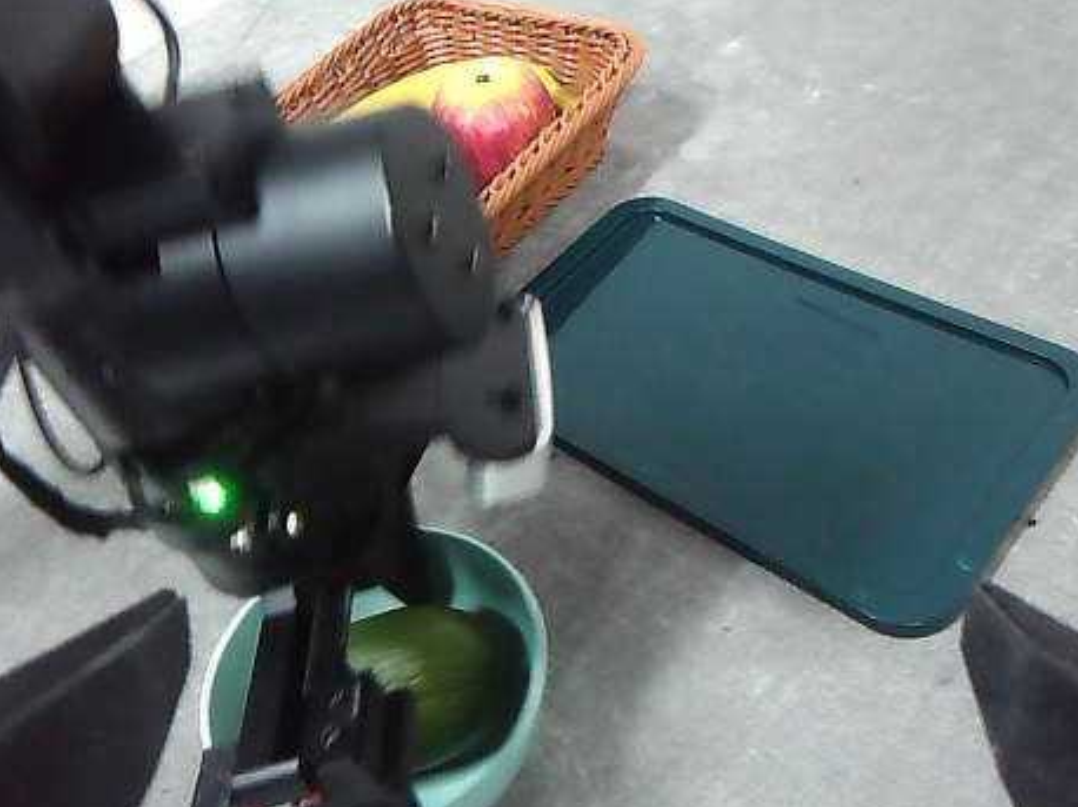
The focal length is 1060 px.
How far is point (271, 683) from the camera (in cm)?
30.4
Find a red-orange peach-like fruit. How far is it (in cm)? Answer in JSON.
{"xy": [490, 114], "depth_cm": 56.9}
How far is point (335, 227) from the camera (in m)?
0.23
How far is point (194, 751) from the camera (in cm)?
41.9
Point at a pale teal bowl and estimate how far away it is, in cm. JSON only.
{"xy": [523, 695], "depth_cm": 38.0}
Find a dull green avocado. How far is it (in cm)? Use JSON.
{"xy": [436, 674], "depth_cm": 35.7}
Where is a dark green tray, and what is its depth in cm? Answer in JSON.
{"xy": [817, 405], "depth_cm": 47.6}
